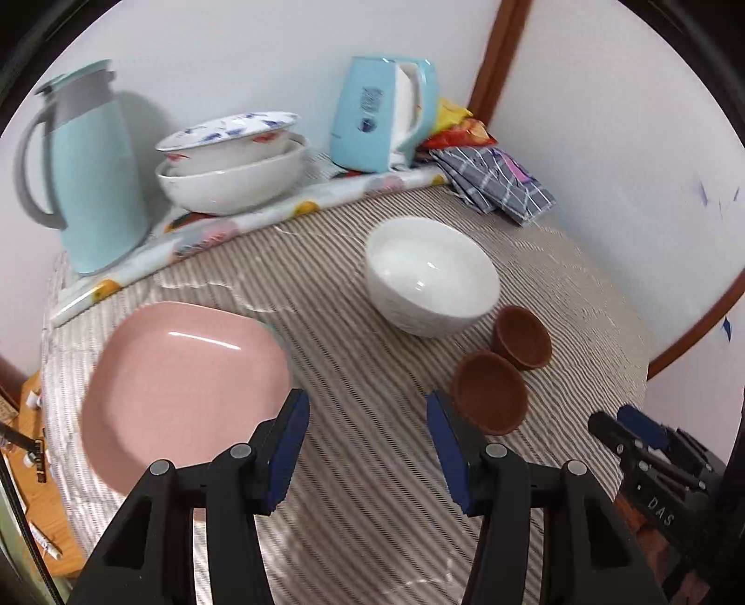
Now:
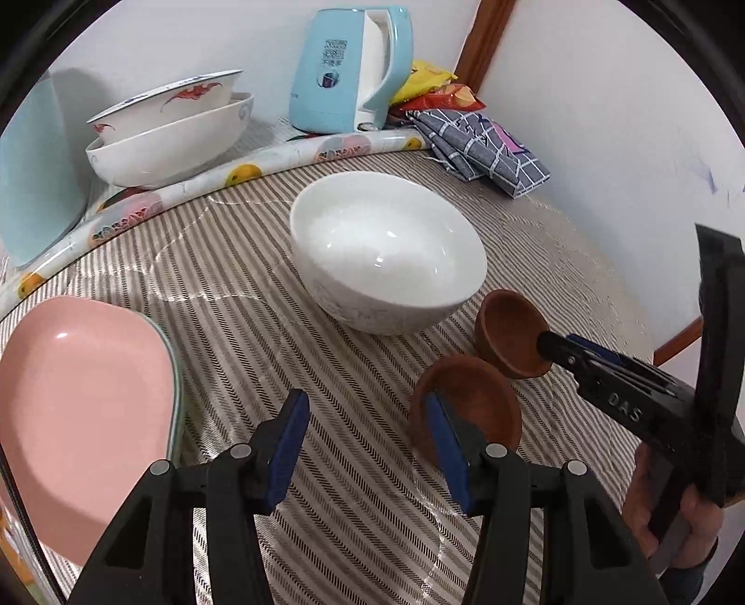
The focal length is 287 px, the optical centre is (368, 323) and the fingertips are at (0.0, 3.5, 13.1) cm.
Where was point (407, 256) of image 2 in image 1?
[441, 280]
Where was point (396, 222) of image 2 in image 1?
[432, 256]
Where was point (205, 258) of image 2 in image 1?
[284, 278]
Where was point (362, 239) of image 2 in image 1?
[409, 268]
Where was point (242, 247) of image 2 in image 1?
[313, 270]
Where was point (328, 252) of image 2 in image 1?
[388, 276]
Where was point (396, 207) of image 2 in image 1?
[433, 244]
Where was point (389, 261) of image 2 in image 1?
[428, 284]
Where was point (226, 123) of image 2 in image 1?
[290, 167]
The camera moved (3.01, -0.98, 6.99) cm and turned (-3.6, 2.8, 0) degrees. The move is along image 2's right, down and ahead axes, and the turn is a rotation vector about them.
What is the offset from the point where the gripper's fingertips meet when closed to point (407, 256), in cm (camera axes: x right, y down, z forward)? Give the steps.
Match in image 1: (441, 280)
Lens distortion: too large to triangulate
Depth by eye ≈ 20.5 cm
Right of the camera ≈ 2.9 cm
Down from the camera ≈ -4.9 cm
Offset = (right, down, depth) − fingertips = (2.9, -4.9, 20.5) − (0.0, 3.5, 13.1) = (2.9, -8.4, 7.4) cm
If I closed now, would that point be between the fingertips? no
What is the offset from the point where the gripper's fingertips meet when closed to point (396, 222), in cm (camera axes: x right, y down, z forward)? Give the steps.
Match in image 1: (432, 256)
Lens distortion: too large to triangulate
Depth by eye ≈ 20.2 cm
Right of the camera ≈ 2.1 cm
Down from the camera ≈ -7.4 cm
Offset = (right, down, depth) − fingertips = (2.1, -7.4, 20.2) − (0.0, 3.5, 13.1) = (2.1, -10.9, 7.1) cm
If I closed now, would that point be between the fingertips? no
